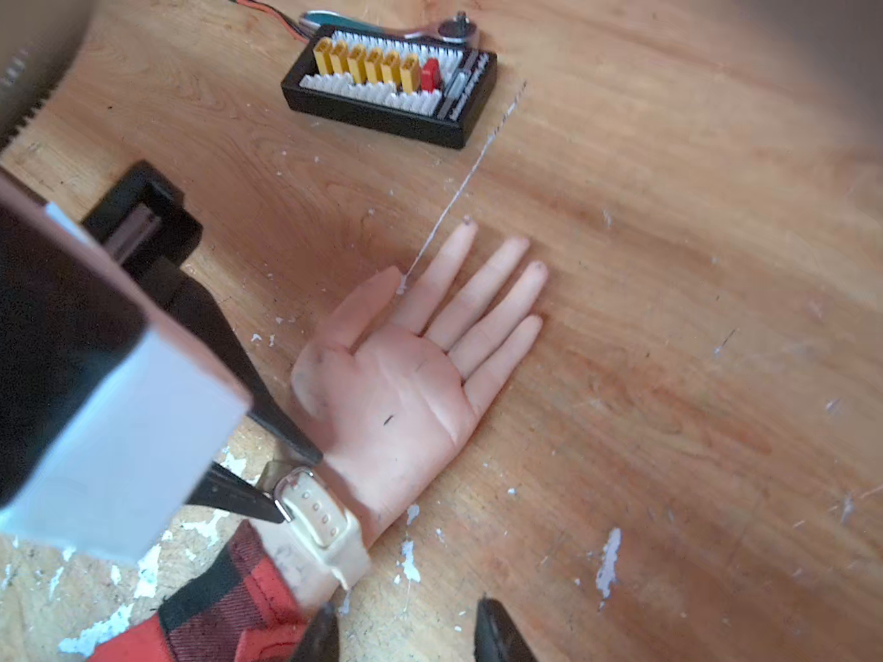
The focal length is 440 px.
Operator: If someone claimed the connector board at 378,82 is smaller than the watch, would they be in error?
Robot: Yes.
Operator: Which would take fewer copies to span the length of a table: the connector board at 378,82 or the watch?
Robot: The connector board.
